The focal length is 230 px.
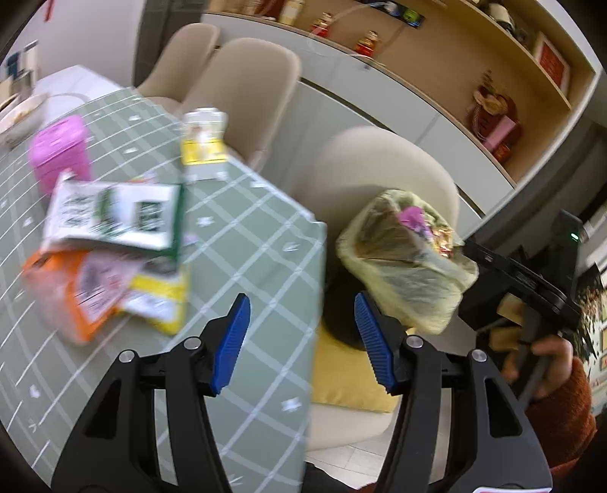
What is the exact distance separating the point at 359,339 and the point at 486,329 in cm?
183.9

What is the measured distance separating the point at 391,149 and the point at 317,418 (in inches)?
22.99

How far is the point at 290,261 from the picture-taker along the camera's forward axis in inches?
10.53

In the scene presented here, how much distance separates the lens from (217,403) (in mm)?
157

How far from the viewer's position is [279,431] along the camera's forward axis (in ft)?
0.524

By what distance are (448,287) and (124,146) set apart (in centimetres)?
51.7

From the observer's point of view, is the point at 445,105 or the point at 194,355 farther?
the point at 445,105

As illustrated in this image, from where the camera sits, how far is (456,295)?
262 mm

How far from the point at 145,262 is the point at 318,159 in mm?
280

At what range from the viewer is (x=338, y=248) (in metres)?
0.359

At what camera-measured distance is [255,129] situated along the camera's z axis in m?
0.763

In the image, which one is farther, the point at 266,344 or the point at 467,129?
the point at 467,129

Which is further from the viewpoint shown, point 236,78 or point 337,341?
point 236,78

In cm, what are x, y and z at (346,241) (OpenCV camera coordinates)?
(7.2, -0.1, 36.5)

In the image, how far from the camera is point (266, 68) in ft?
2.103

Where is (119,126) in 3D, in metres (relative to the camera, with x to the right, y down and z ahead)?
(-0.324, -0.206, 0.282)

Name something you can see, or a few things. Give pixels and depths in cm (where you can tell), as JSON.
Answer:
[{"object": "green checked tablecloth", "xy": [246, 242], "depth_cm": 26.2}, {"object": "pink cup", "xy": [60, 151]}, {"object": "yellow-labelled carton", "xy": [203, 146], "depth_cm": 27.3}]

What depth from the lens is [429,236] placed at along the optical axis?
33.9cm
